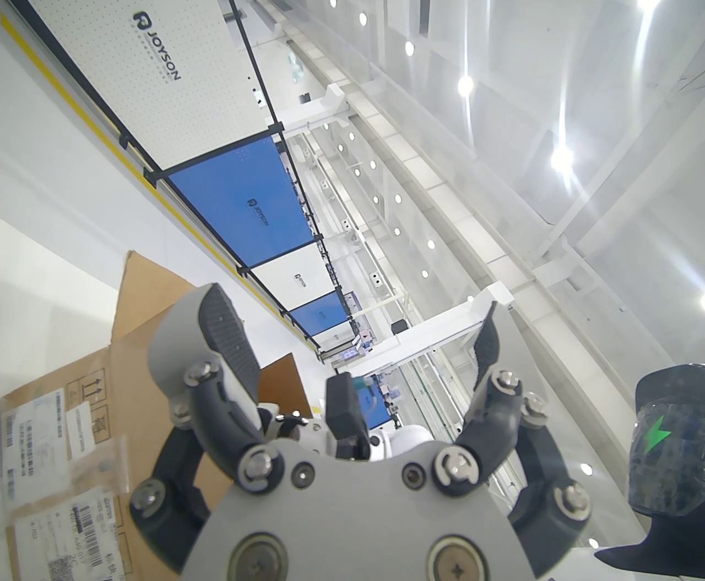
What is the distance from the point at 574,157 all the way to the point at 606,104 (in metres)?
0.807

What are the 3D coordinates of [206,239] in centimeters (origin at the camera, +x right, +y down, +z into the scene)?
(-159.1, -53.1, 268.2)

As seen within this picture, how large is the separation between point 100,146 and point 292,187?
1481mm

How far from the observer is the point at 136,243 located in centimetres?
160.6

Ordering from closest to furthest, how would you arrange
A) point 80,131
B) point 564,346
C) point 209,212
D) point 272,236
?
point 80,131, point 209,212, point 272,236, point 564,346

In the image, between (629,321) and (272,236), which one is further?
(629,321)

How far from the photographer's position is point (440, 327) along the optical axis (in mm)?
5994

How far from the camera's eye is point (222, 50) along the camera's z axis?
161.1 centimetres

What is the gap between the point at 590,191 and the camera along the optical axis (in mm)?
3797

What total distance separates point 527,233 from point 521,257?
575 mm

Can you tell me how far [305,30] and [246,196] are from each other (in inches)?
385.10

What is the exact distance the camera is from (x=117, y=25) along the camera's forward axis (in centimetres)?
130.7

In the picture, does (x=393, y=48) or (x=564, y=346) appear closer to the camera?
(x=564, y=346)

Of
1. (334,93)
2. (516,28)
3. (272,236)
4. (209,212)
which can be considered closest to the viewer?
(209,212)

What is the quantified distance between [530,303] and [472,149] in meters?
3.389

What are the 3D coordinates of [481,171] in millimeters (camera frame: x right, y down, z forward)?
(2550, -2489, 5437)

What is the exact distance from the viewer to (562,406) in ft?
16.715

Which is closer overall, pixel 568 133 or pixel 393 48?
pixel 568 133

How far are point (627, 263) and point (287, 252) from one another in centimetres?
503.6

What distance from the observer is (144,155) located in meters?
1.942

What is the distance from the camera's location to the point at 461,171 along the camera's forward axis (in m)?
5.888

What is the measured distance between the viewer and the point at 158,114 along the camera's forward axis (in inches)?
69.48

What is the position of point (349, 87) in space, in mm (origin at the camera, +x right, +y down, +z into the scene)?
(-316, -6130, 7707)
